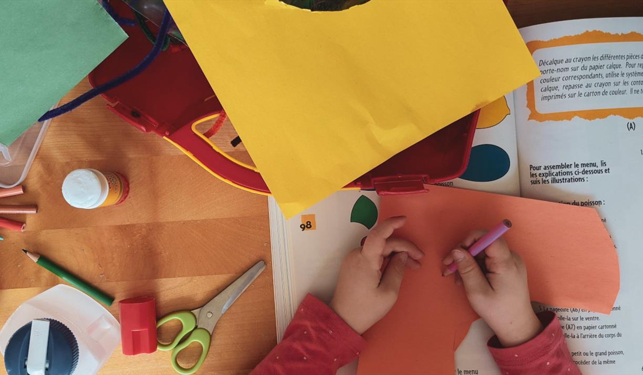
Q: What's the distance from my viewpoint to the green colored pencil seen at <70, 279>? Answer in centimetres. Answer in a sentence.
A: Relative to the camera, the green colored pencil seen at <70, 279> sits at a depth of 53.0 cm.
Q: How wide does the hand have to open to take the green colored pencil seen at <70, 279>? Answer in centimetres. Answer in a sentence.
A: From the image, the width of the green colored pencil seen at <70, 279> is estimated at 0.9 cm.
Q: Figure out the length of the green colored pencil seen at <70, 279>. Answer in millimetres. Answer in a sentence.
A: Lengthwise, the green colored pencil seen at <70, 279> comes in at around 110 mm.
